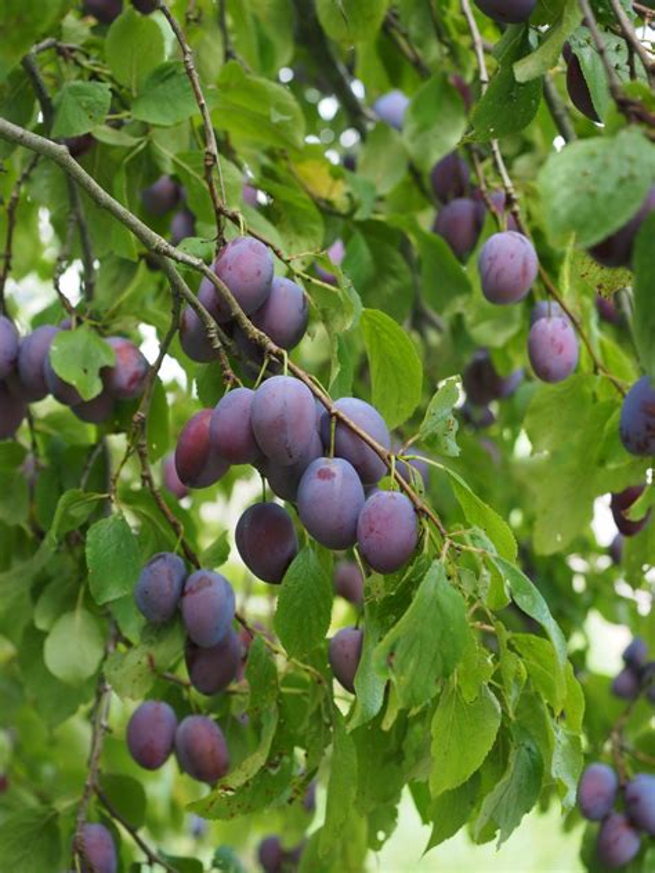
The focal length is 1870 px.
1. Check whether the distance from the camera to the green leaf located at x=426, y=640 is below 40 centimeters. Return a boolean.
False
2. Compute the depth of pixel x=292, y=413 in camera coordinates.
85.7 centimeters
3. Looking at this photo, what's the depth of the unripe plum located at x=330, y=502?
86.5 centimeters
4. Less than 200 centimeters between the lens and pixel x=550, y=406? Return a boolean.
True
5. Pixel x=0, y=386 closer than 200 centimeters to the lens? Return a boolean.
True
